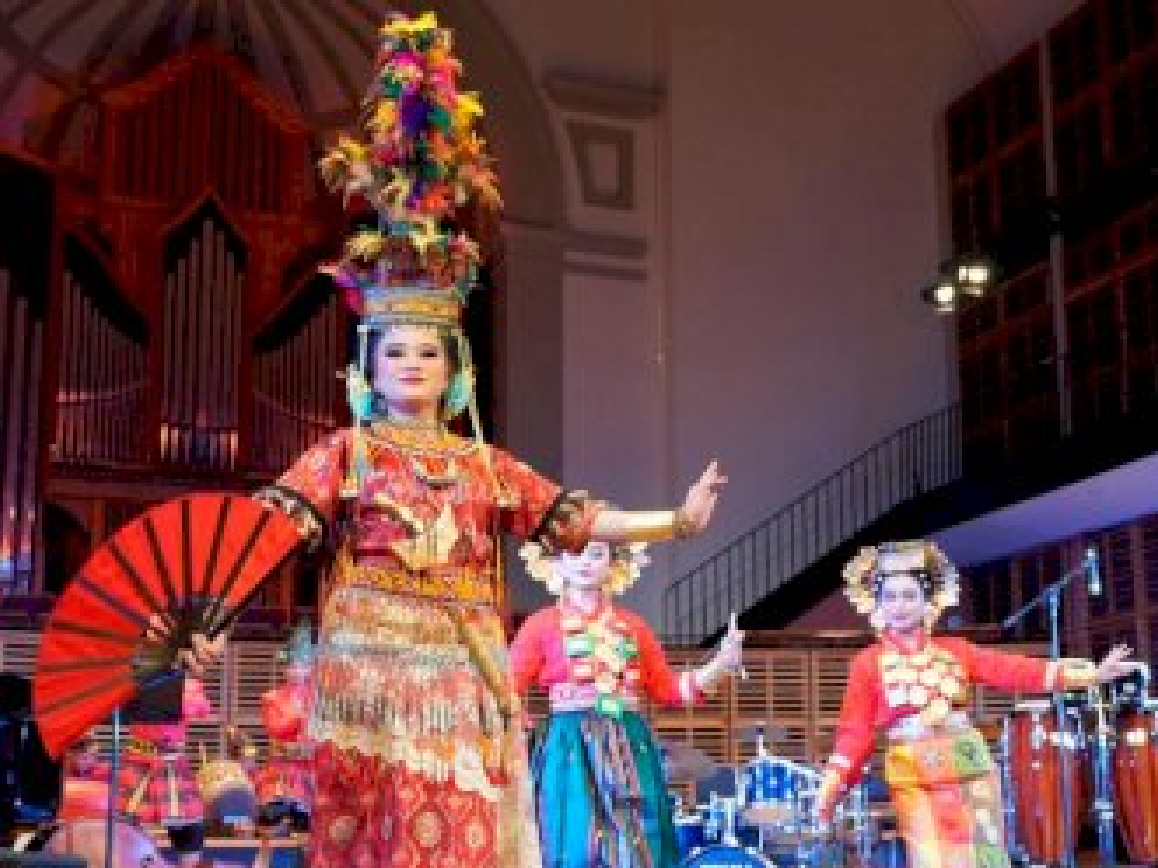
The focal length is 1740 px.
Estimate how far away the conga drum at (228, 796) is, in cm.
877.3
